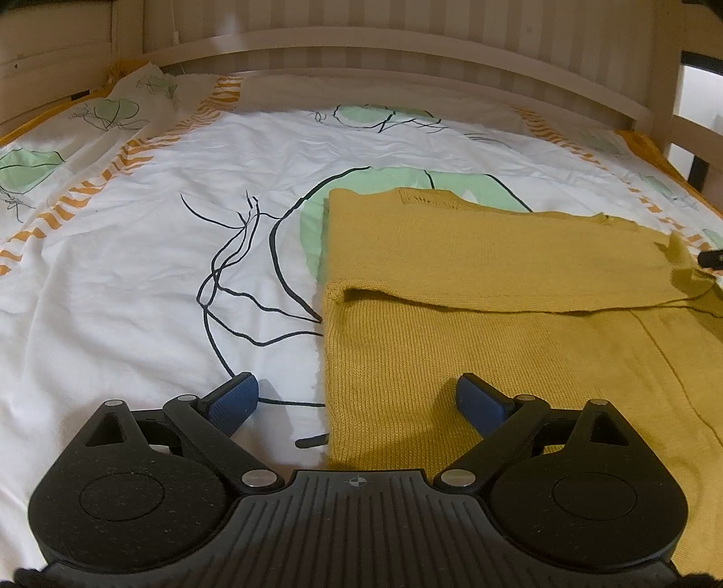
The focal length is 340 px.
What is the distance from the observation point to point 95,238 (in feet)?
0.652

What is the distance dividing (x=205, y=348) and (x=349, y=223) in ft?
0.427

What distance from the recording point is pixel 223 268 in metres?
0.180

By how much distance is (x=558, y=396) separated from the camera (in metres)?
0.116

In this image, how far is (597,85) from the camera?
67.3 centimetres

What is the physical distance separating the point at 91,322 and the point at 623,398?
0.259 m

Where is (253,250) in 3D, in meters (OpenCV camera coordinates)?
(-0.064, -0.031, 0.197)

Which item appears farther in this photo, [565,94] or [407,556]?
[565,94]

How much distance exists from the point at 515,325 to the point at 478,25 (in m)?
0.994

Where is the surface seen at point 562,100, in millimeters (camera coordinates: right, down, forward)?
(637, -625, 760)

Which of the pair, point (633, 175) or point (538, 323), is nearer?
point (538, 323)

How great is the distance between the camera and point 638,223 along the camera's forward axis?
280 mm

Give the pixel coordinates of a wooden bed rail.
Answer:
(406, 40)

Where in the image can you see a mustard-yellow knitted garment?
[497, 290]

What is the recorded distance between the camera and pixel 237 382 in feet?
0.347

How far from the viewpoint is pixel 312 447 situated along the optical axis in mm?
103

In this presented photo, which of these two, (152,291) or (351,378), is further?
(152,291)

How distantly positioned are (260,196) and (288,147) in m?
0.153

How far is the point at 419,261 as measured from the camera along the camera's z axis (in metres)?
0.188
